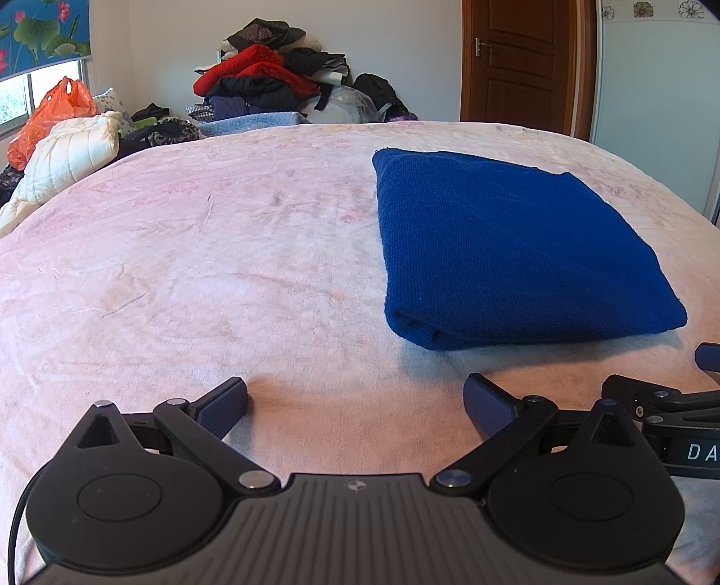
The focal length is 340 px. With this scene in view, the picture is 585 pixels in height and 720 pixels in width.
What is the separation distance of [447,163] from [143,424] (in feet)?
0.851

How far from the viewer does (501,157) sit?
1.484ft

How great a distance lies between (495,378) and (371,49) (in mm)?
2437

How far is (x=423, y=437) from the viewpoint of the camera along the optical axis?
0.127 m

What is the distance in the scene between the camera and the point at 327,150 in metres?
0.481

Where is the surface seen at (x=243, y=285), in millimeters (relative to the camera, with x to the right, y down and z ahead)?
(-73, -9, 211)

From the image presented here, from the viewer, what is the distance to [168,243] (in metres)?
0.265

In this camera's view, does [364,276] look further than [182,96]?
No

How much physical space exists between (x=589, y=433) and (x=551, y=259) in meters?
0.124

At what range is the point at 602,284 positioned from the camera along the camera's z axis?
0.157 meters

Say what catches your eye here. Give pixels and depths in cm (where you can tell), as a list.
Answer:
- bedsheet [203, 270]: 22.8 cm
- orange bag [50, 113]
- white pillow [68, 158]

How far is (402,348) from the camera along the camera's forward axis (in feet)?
0.545

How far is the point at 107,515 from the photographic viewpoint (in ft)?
0.130

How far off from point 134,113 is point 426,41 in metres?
2.369

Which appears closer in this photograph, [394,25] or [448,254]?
[448,254]

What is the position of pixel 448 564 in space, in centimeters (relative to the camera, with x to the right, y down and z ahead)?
(1.4, 4.1, 3.8)

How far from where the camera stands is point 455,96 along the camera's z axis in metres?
2.008

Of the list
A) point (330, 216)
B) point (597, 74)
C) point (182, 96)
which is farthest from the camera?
point (182, 96)
